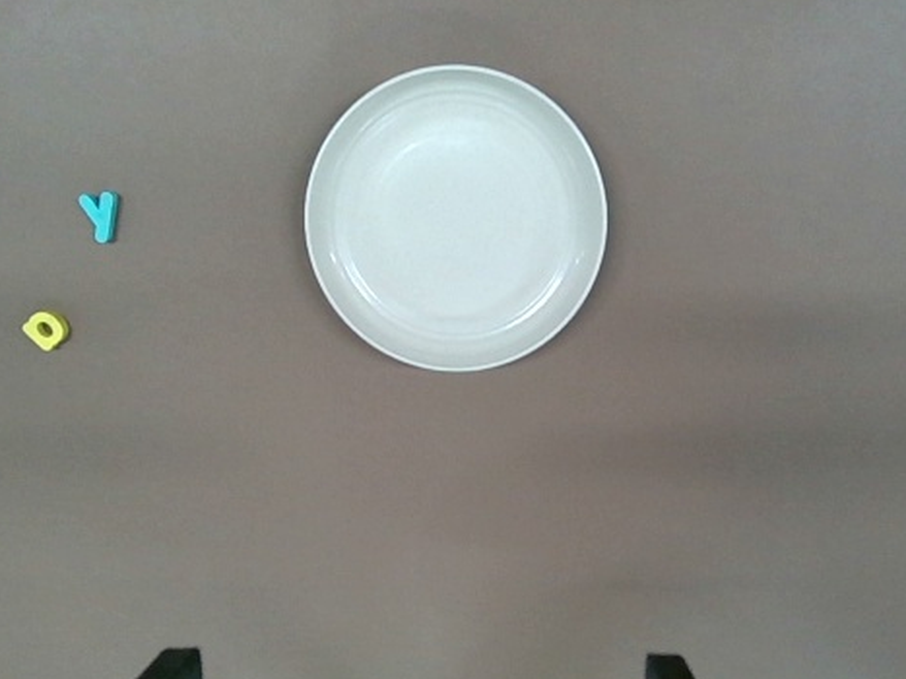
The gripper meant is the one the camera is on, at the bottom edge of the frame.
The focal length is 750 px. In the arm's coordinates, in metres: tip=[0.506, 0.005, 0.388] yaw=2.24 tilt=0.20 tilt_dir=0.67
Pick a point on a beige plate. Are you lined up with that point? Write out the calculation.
Beige plate: at (458, 218)
Spot straight below the gripper: (458, 309)
Offset right in the picture ≈ 0.001 m
Offset up in the picture ≈ 0.064 m
Picture right, in the arm's axes = (cos(yaw), sin(yaw)) = (cos(2.24), sin(2.24)) = (-0.620, 0.784)
Picture up, in the arm's axes = (-sin(yaw), cos(yaw)) = (-0.784, -0.620)
Move = offset right × picture right + offset up × picture up = 0.001 × (-0.620, 0.784) + 0.064 × (-0.784, -0.620) = (-0.051, -0.039) m
New position = tip + move = (0.506, 0.005) + (-0.051, -0.039) = (0.455, -0.034) m
Length of the move = √((-0.051)² + (-0.039)²) = 0.064 m
Lined up (within 0.02 m)? 0.064 ≥ 0.02, so no
